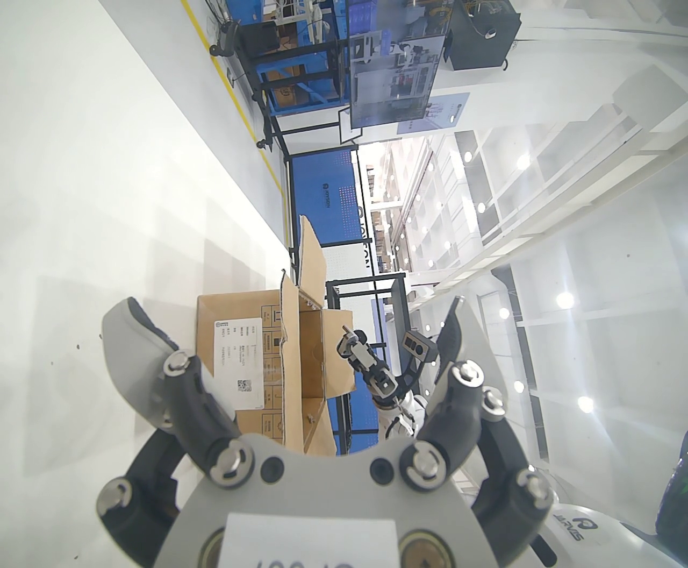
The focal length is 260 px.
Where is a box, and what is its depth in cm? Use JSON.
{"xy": [266, 348], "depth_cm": 36.1}
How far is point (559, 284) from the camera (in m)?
3.99
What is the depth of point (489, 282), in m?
5.09
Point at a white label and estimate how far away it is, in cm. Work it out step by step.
Position in the image: (237, 360)
Edges: (237, 319), (239, 409)
Apparent size = sqrt((239 - 237)^2 + (409 - 319)^2) = 90 px
Real size ≈ 12.6 cm
Distance from the camera = focal length * real size / apparent size = 260 * 12.6 / 90 = 36.4 cm
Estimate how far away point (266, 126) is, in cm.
282.3
